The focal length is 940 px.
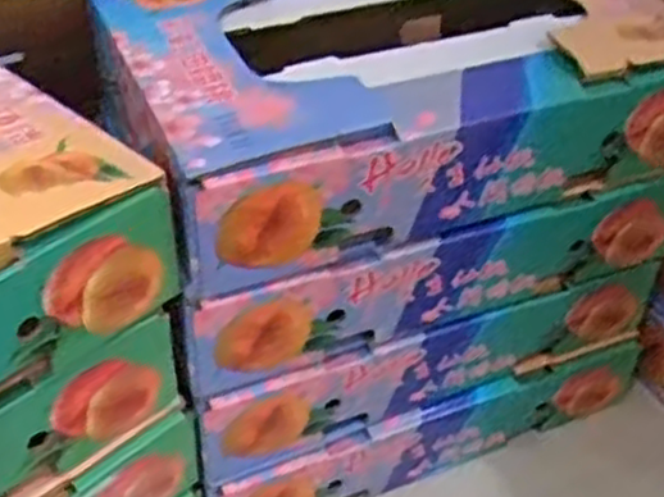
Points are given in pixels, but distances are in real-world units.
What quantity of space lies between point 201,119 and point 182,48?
8.7 cm

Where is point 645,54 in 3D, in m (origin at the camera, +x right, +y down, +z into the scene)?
(0.217, -0.134, 0.642)

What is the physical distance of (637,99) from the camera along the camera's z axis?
64.5 cm

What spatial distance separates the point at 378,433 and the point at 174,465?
167 mm

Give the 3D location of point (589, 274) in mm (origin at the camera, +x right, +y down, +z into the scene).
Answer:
(201, 21, 728)

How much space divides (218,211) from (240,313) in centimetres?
9.2

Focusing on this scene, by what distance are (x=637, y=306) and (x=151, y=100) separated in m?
0.455

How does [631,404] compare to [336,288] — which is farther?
[631,404]

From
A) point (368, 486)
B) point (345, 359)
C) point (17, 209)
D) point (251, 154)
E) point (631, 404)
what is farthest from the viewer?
point (631, 404)

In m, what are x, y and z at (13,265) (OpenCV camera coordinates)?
(-0.160, 0.009, 0.479)

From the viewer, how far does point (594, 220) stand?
0.698 m

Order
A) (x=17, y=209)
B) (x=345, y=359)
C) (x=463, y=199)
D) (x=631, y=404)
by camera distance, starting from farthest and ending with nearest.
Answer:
(x=631, y=404) > (x=345, y=359) > (x=463, y=199) > (x=17, y=209)

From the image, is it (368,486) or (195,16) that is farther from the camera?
(368,486)

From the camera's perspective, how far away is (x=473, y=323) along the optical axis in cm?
71.6

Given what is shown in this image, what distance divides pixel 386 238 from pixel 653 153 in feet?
0.709

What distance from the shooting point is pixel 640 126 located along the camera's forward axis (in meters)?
0.663

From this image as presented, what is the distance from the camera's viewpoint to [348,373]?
696 mm

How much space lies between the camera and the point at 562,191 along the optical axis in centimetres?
65.9

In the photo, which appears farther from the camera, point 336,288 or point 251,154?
point 336,288

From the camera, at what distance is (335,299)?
0.631 metres

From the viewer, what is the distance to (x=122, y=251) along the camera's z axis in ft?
1.724

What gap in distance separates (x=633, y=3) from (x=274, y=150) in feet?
1.037

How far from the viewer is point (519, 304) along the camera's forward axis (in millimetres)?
725
